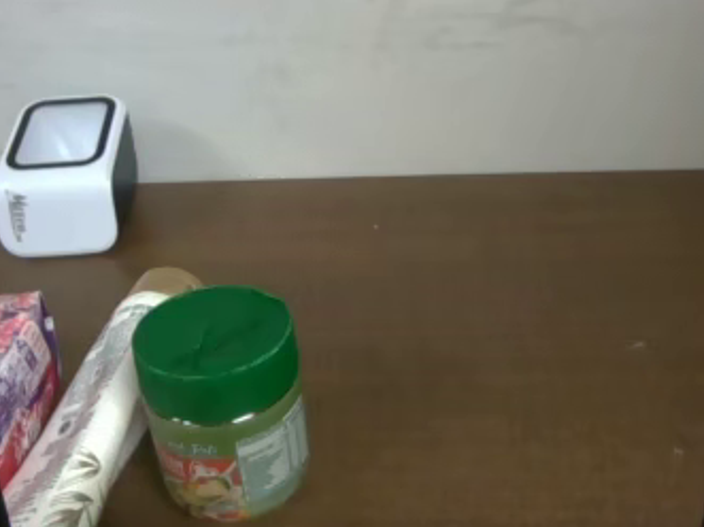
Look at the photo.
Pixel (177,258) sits 51.4 centimetres from the camera.
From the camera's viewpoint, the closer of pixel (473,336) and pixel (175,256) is pixel (473,336).
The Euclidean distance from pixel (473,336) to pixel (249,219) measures 23.0 centimetres.
